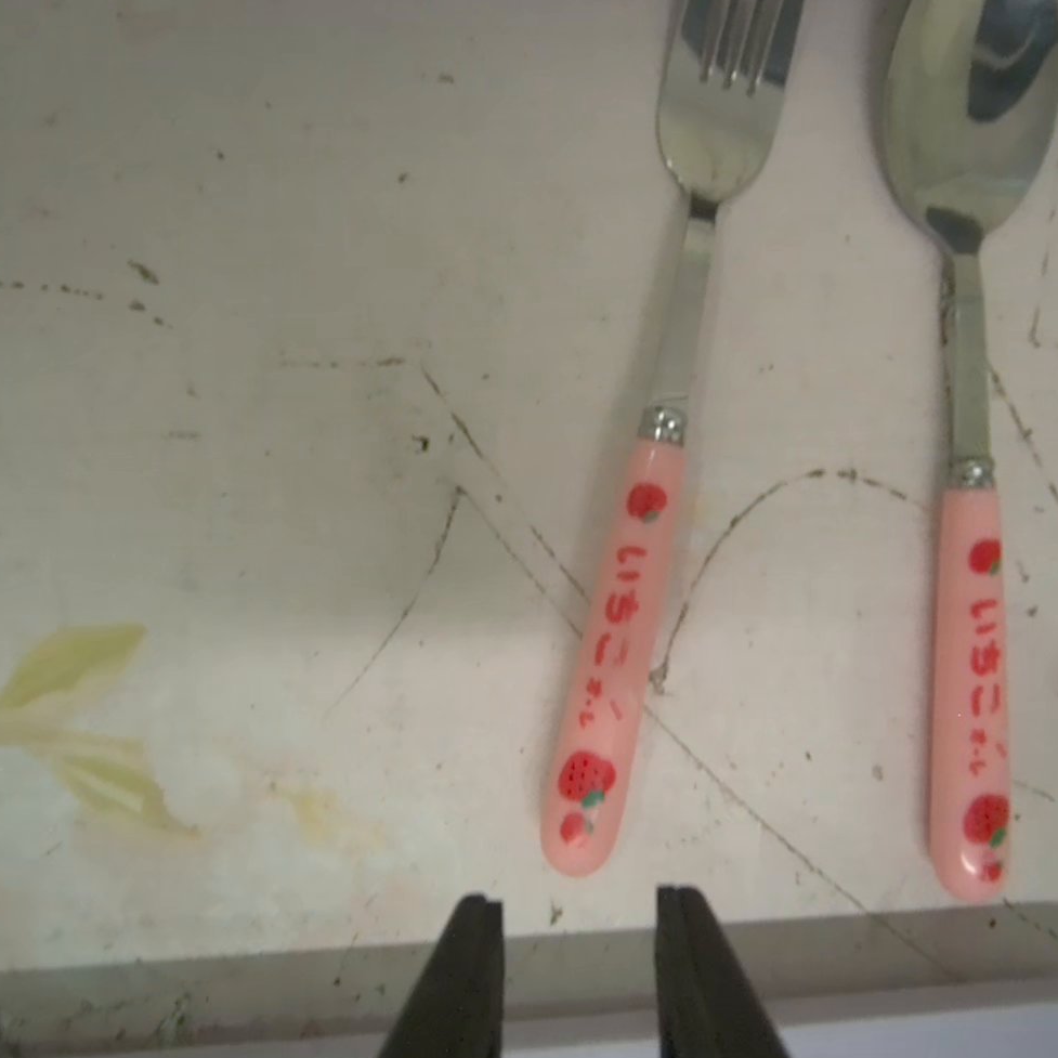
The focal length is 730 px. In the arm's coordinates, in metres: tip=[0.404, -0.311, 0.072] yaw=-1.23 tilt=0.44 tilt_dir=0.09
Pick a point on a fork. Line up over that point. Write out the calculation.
Fork: pixel (734, 38)
Spot straight below the gripper: (556, 795)
Offset right in the image ≈ 0.035 m
Offset up in the image ≈ 0.135 m
Image right, in the arm's axes = (cos(yaw), sin(yaw)) = (cos(-1.23), sin(-1.23)) = (0.334, -0.942)
Image up, in the arm's axes = (-sin(yaw), cos(yaw)) = (0.942, 0.334)
Move = offset right × image right + offset up × image up = 0.035 × (0.334, -0.942) + 0.135 × (0.942, 0.334) = (0.139, 0.012) m
Target = tip + move = (0.404, -0.311) + (0.139, 0.012) = (0.543, -0.299) m
Length of the move = √(0.139² + 0.012²) = 0.140 m
Lined up before the move (within 0.02 m)? 0.140 ≥ 0.02, so no
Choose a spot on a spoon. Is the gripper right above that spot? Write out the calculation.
Spoon: pixel (972, 92)
Spot straight below the gripper: (556, 795)
Offset right in the image ≈ 0.078 m
Offset up in the image ≈ 0.124 m
Image right, in the arm's axes = (cos(yaw), sin(yaw)) = (cos(-1.23), sin(-1.23)) = (0.334, -0.942)
Image up, in the arm's axes = (-sin(yaw), cos(yaw)) = (0.942, 0.334)
Move = offset right × image right + offset up × image up = 0.078 × (0.334, -0.942) + 0.124 × (0.942, 0.334) = (0.143, -0.032) m
Target = tip + move = (0.404, -0.311) + (0.143, -0.032) = (0.547, -0.343) m
Length of the move = √(0.143² + (-0.032)²) = 0.147 m
Lined up (within 0.02 m)? 0.147 ≥ 0.02, so no
